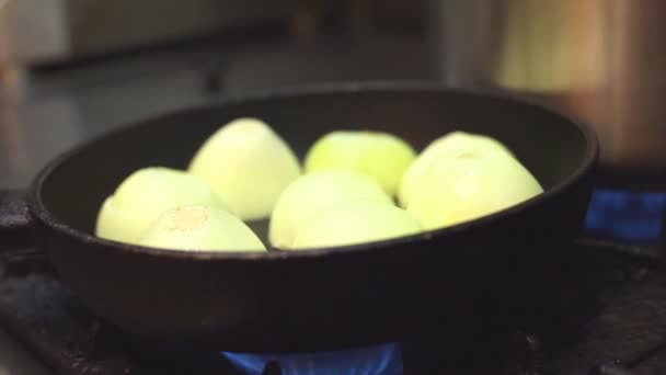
Prompt: How much distance separates the camera from the peeled onion at pixel (470,188)? A rough figure will do.
Response: 63 centimeters

